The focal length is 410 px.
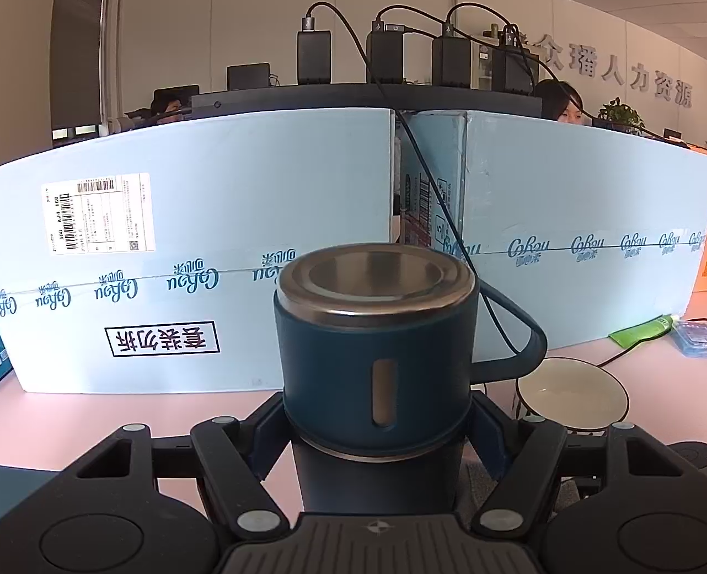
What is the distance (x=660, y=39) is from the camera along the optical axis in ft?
10.893

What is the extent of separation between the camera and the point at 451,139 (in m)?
0.354

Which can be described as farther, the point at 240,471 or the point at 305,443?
the point at 305,443

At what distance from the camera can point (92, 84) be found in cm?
282.0

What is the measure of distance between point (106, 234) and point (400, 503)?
1.147 feet

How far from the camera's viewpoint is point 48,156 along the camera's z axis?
0.291 m

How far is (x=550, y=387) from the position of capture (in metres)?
0.353

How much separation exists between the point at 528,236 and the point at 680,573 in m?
0.388

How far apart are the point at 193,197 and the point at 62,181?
0.455ft

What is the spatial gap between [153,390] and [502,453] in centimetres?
40.8

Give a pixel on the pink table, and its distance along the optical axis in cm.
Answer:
[104,414], 36.9 cm

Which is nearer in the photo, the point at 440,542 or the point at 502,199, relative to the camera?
the point at 440,542

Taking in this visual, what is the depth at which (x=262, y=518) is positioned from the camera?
0.204 ft

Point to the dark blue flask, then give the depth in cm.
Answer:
(374,354), 9.4 cm

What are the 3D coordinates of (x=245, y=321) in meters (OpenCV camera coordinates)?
(-0.103, 0.032, 0.383)

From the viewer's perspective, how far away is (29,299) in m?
0.344

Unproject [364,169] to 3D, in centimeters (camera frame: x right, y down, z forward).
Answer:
(0.8, -9.8, 33.3)

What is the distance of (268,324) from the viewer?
0.386 metres

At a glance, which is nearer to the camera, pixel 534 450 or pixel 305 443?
pixel 534 450
